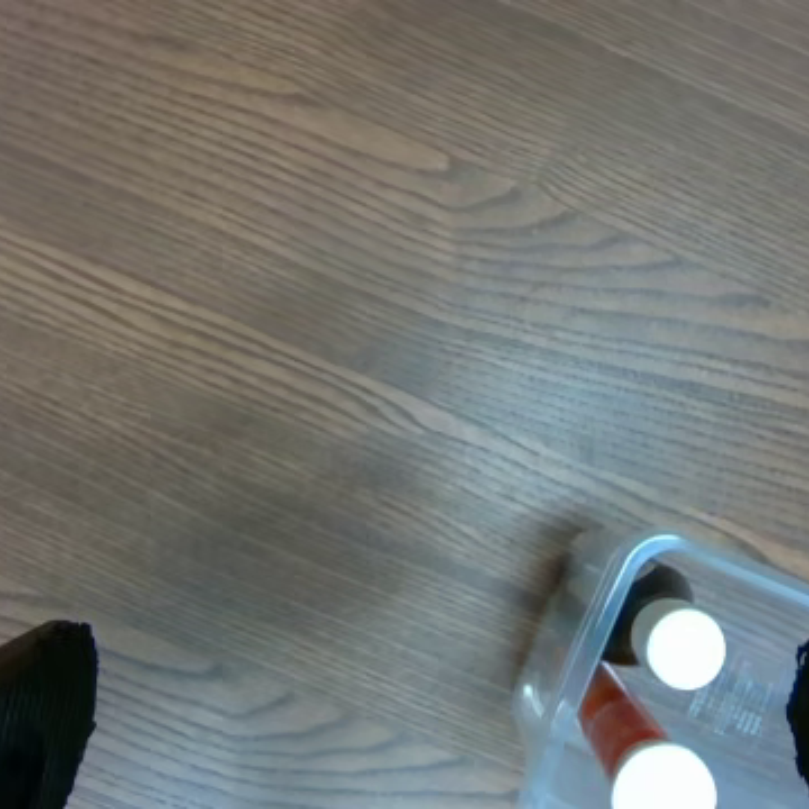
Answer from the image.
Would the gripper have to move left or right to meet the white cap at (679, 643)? Right!
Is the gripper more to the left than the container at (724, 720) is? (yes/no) yes
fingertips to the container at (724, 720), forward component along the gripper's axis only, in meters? 0.20 m more.
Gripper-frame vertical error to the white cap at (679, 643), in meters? Shift 0.12 m down.
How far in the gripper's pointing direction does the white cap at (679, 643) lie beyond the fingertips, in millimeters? 128 mm from the fingertips.
